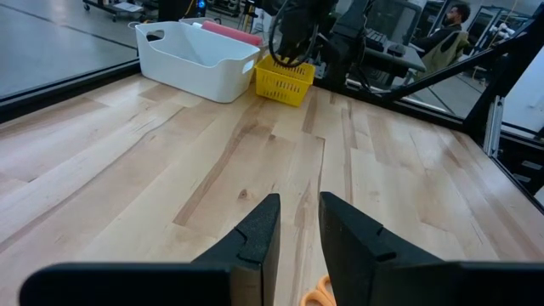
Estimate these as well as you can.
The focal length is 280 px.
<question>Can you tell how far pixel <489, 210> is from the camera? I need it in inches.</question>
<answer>16.0 in.</answer>
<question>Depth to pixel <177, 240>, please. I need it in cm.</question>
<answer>23.9 cm.</answer>
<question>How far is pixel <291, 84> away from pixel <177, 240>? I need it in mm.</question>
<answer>369 mm.</answer>
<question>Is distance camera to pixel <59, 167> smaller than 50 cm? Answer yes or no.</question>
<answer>Yes.</answer>
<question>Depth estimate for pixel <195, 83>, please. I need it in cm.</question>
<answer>47.0 cm.</answer>
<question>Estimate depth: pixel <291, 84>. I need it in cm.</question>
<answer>52.1 cm.</answer>
